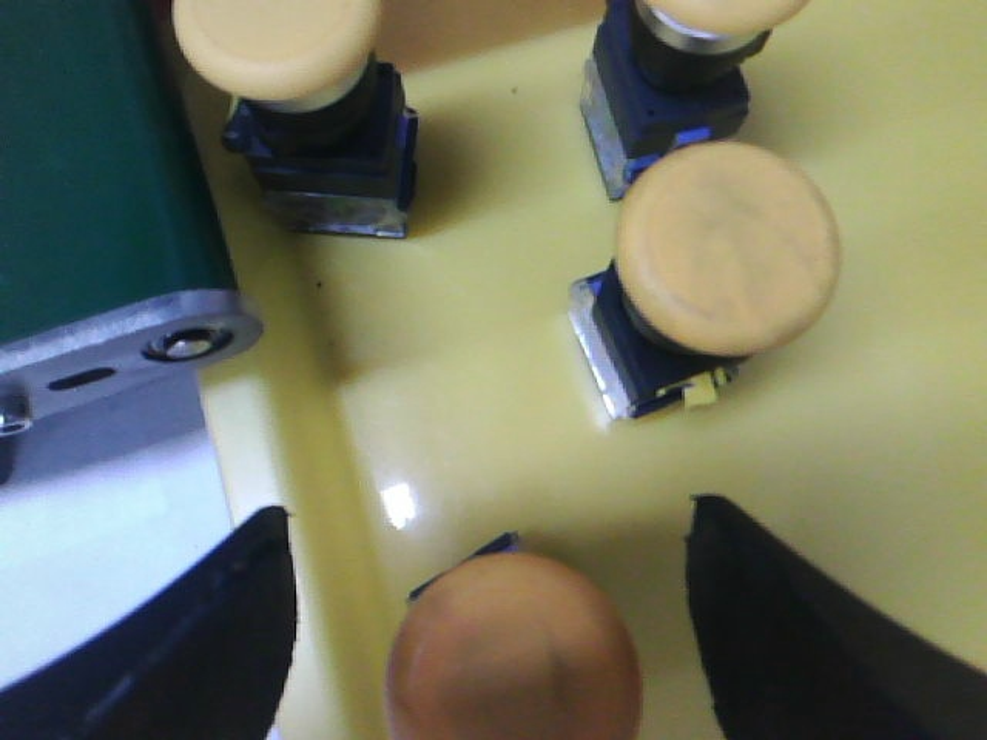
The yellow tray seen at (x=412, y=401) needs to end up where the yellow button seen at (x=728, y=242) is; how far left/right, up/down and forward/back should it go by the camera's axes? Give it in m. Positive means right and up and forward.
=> +0.060, +0.031, -0.069
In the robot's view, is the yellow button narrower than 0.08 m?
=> yes
